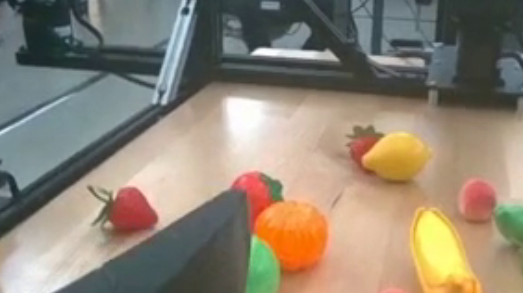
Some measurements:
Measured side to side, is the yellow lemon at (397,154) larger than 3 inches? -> Nope
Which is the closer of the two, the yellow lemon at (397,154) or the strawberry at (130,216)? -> The strawberry
